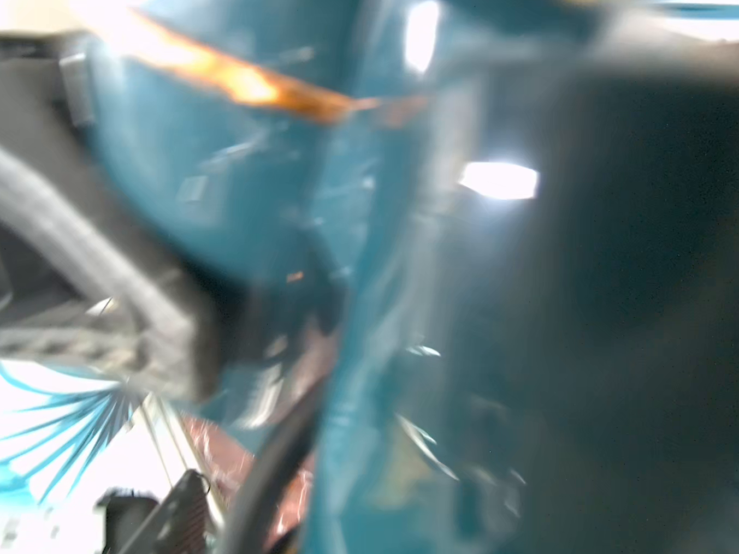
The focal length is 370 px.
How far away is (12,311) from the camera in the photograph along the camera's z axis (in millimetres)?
66

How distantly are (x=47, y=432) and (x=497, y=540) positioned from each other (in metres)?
0.71

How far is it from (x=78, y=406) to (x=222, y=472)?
0.942ft

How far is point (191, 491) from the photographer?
8.1 centimetres

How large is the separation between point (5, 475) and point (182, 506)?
685 mm

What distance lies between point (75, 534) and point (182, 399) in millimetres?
338

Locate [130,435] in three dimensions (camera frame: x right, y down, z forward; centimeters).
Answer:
(-40.0, 24.8, 55.6)

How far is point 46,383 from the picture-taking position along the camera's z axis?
472 millimetres

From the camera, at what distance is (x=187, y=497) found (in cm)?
7.8

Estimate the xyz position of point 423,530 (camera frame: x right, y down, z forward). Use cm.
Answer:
(0.5, 2.4, 3.8)

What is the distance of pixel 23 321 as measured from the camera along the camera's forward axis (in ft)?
0.21

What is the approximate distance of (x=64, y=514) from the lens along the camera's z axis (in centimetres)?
25.9

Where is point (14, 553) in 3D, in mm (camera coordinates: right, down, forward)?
(-252, 185, 221)

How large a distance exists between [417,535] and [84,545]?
356mm

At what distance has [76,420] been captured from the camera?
1.704ft

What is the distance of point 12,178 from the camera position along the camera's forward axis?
4.4 cm

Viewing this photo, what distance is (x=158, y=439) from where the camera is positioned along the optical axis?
52.4 cm
